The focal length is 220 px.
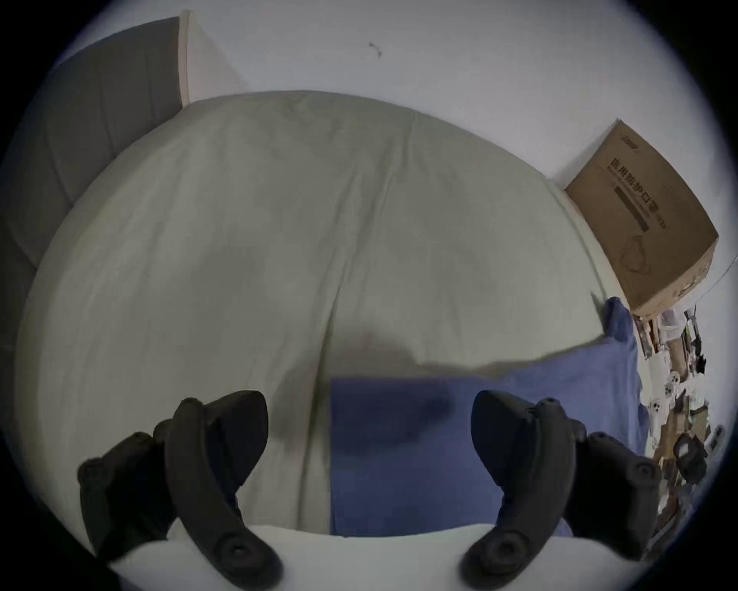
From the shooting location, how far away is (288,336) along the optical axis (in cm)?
11.1

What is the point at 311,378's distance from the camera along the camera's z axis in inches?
4.06

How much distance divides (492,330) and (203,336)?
189mm

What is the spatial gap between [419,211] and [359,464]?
20.1 centimetres

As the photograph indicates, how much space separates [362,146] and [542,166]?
2.765 ft

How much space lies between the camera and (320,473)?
8.0cm

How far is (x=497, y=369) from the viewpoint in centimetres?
12.9

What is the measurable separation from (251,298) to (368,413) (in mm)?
91

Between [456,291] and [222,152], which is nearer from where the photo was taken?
[456,291]

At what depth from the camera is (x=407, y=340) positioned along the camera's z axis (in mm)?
126

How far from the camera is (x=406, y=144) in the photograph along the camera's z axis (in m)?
0.284

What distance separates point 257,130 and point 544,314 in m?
0.428

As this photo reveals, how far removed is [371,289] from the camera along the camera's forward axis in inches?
5.43

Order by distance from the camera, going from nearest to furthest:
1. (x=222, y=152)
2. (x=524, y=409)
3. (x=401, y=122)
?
1. (x=524, y=409)
2. (x=222, y=152)
3. (x=401, y=122)

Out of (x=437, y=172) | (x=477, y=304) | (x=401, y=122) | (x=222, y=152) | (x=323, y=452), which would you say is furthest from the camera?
(x=401, y=122)

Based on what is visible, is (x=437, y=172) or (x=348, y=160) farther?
(x=437, y=172)

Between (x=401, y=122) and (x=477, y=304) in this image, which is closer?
(x=477, y=304)

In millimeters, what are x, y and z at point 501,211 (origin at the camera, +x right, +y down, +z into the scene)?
(179, -114, 247)

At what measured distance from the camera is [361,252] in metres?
0.151

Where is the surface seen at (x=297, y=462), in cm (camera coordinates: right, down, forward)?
(-3.4, 7.9, 8.1)

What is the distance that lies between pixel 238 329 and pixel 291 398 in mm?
47

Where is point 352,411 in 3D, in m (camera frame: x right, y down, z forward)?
(-0.008, 0.057, 0.099)

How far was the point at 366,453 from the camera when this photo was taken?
8.9cm
